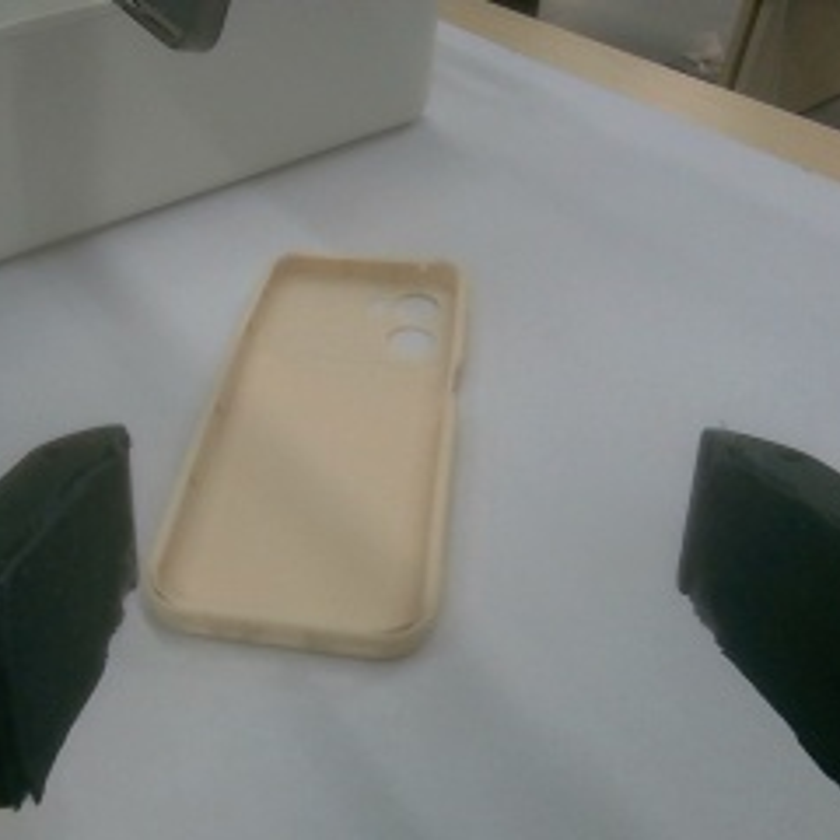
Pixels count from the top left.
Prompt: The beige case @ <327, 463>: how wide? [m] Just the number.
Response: 0.084

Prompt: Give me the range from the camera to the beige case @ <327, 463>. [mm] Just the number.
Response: 246

